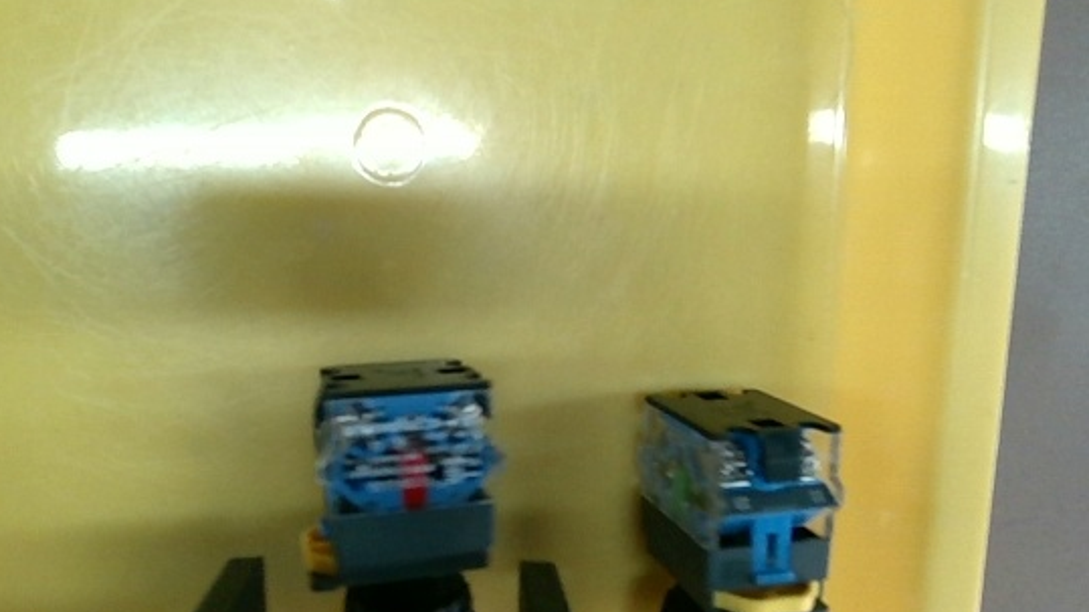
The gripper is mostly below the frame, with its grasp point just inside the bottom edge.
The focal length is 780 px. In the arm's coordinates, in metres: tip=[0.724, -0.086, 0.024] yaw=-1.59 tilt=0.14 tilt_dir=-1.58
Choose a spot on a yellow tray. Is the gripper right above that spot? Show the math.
Yellow tray: pixel (615, 116)
Where the gripper would land: (396, 604)
Gap right in the picture ≈ 0.054 m
Gap up in the picture ≈ 0.104 m
Picture right, in the arm's axes = (cos(yaw), sin(yaw)) = (cos(-1.59), sin(-1.59)) = (-0.019, -1.000)
Picture up, in the arm's axes = (-sin(yaw), cos(yaw)) = (1.000, -0.019)
Move = gap right × picture right + gap up × picture up = 0.054 × (-0.019, -1.000) + 0.104 × (1.000, -0.019) = (0.103, -0.056) m
New position = tip + move = (0.724, -0.086) + (0.103, -0.056) = (0.827, -0.142) m
Length of the move = √(0.103² + (-0.056)²) = 0.117 m
Lined up (within 0.02 m)? 0.117 ≥ 0.02, so no
